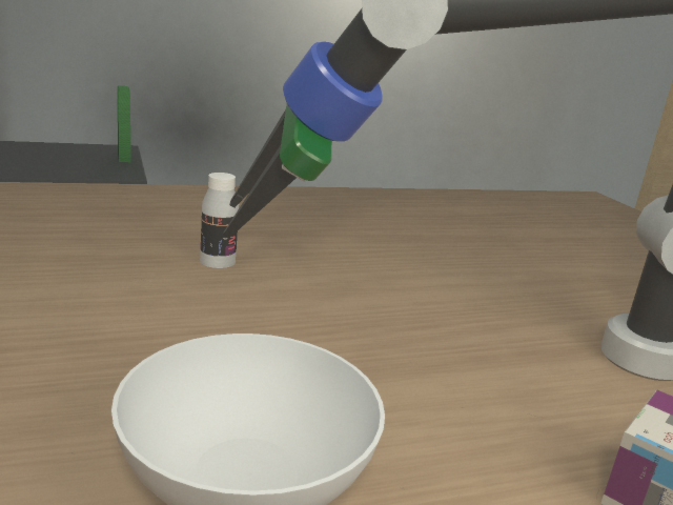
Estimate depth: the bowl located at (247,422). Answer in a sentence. Relative to the camera, the bowl located at (247,422) sits at a depth of 483mm.
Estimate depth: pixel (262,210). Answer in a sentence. Relative to the camera, pixel (262,210) sits at a depth of 974mm.
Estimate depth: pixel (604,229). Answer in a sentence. Relative to the camera, pixel (604,229) sits at a depth of 1087mm.
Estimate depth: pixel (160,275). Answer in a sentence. Relative to the camera, pixel (160,275) sits at a depth of 723mm.
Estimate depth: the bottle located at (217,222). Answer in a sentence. Relative to the camera, the bottle located at (217,222) sits at a depth of 738mm.
